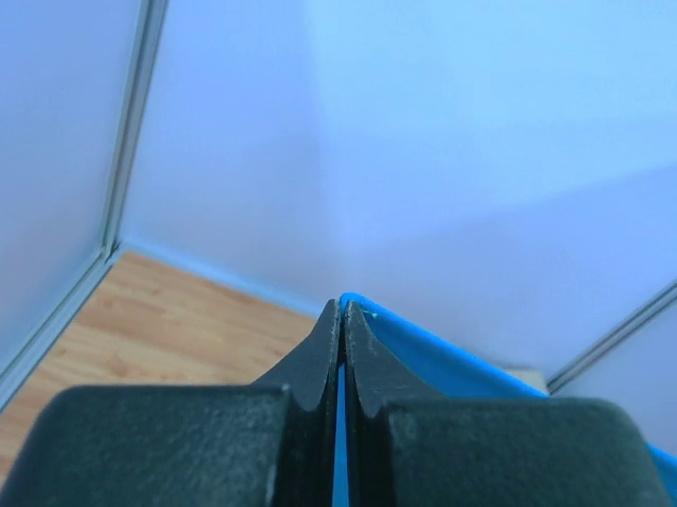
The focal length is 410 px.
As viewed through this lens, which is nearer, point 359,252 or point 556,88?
point 556,88

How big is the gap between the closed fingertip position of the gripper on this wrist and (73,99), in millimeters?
564

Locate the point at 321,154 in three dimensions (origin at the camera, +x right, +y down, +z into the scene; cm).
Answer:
(-4.6, -19.2, 77.6)

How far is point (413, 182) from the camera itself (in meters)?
0.81

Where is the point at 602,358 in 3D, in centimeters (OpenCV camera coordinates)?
(66.7, 26.5, 106.1)

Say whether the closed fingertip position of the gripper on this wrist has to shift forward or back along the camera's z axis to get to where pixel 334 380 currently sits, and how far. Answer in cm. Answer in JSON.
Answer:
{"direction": "back", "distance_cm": 6.7}

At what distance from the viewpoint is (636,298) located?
97.8 cm

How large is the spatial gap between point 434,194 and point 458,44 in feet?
0.90

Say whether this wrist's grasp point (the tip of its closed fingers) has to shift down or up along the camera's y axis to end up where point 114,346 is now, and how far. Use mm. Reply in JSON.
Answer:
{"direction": "down", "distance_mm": 135}

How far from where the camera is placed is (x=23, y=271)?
0.57 metres

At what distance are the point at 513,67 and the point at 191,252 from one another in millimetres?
729

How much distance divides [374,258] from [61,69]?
63.2cm

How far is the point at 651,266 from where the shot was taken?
36.29 inches

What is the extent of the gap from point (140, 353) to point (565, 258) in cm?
88.5

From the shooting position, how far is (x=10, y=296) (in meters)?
0.56

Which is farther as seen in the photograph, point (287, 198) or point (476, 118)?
point (287, 198)

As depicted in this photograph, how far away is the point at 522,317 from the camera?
101.9cm

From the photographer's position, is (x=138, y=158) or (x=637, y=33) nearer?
(x=637, y=33)

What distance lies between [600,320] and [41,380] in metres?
1.17

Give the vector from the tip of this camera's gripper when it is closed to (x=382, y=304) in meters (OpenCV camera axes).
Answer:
(0.089, 0.095, 0.846)

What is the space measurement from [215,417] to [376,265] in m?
0.90

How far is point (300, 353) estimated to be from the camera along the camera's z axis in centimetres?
9.7

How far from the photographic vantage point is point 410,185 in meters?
0.81

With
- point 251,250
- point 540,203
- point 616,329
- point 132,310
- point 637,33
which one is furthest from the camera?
point 616,329

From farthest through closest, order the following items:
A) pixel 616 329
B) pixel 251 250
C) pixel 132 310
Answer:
pixel 616 329
pixel 251 250
pixel 132 310

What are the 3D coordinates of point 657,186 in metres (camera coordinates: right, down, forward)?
(0.614, -0.138, 0.803)

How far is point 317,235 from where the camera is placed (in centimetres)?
88.1
